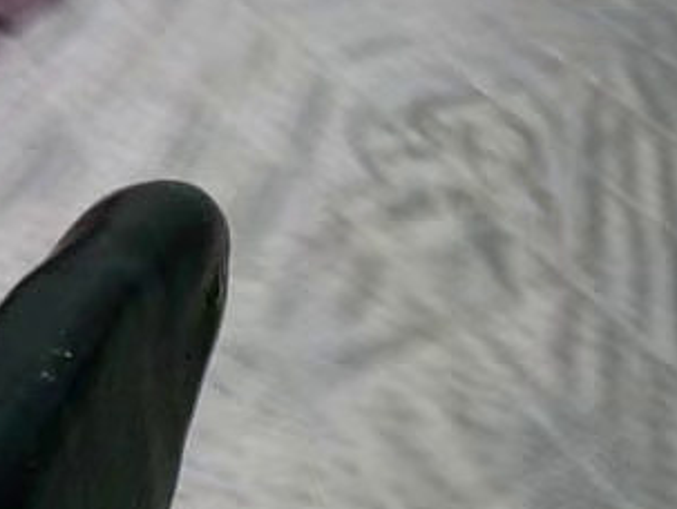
Q: Looking at this photo, is pixel 146,150 or pixel 532,304 farther from where the picture was taken? Answer in a sentence.
A: The farther one is pixel 146,150.
Q: camera to pixel 264,41 distance pls
Answer in a sentence.
A: I'd say 29 inches.
Q: I'd like to know which is nearer the camera: pixel 633,253 or pixel 376,398. Answer in a sentence.
A: I'd say pixel 376,398.
Q: Pick the nearer of pixel 383,199 and pixel 552,65. Answer in a sentence.
A: Pixel 383,199 is nearer.
Q: how far away is pixel 383,199 from pixel 376,398
Tell me briefly.
A: 6 inches or so.
Q: Using depth, how far is pixel 633,253 from pixel 146,150? Tell me briefly.
A: Looks like 13 inches.
